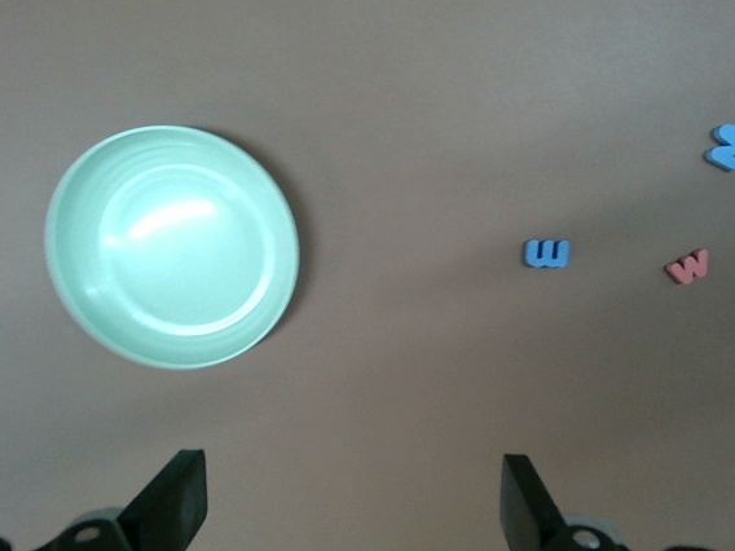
**Give me the range from the camera to point (92, 286).
A: 16.9 inches
B: 9.4 inches
C: 30.5 inches**
A

**What is the depth value of point (489, 214)?
A: 80.3 inches
B: 17.3 inches
C: 37.3 inches
D: 172.9 inches**
B

**So how far away from us is point (290, 514) in this picture?
A: 13.0 inches
B: 19.3 inches**
B

**depth from camera for point (254, 486)
A: 34.7 inches
B: 19.1 inches**
B

**Range to point (487, 442)?
A: 9.4 inches
B: 19.0 inches
C: 27.0 inches
D: 13.4 inches**
B

